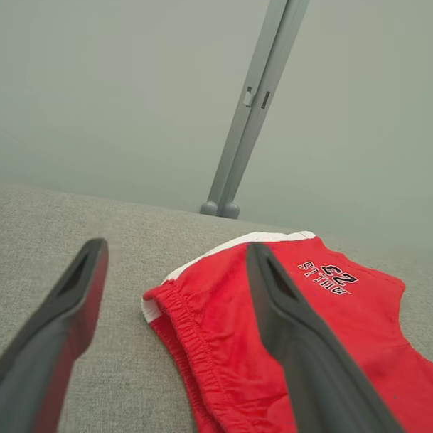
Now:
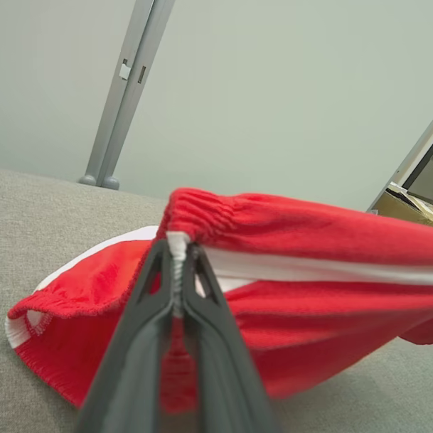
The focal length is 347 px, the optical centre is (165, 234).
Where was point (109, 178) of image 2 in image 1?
[230, 204]
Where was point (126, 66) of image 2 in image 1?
[250, 93]
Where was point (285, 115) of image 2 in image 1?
[430, 128]
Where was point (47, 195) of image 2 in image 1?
[183, 231]
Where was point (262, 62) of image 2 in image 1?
[401, 73]
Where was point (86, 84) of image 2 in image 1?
[210, 115]
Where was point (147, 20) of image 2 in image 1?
[273, 46]
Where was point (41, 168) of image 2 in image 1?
[166, 196]
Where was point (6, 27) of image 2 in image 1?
[139, 70]
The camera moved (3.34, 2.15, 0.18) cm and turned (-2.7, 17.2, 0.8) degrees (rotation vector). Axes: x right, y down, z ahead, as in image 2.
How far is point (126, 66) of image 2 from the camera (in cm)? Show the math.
In image 1: (250, 93)
Lens distortion: small
With the camera's turn undone = (250, 93) rotated by (2.7, -17.2, -0.8) degrees = (143, 77)
Parallax in x = 143 - 126 = 17 px
Pixels from centre = 143 - 165 = -22 px
Depth = (focal length * move right - pixels from centre * move ahead) / parallax = (347 * 3.34 - (-22) * 0.18) / 17 = (1158.98 - (-3.96)) / 17 = 1162.94 / 17 = 68.4 cm
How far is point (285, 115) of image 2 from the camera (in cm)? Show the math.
In image 1: (430, 128)
Lens distortion: too large to triangulate
Estimated depth: about 87.4 cm
